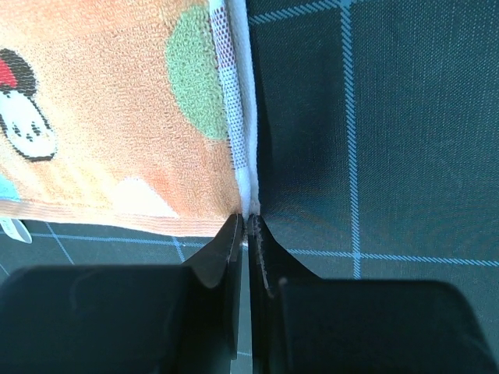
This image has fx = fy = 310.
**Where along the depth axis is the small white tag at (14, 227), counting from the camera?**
23.1 cm.

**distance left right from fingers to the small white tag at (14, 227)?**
Left 17.8 cm.

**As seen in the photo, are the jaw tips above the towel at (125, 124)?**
No.

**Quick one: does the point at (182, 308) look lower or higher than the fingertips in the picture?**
Lower.

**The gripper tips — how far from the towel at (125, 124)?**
7.3 cm.

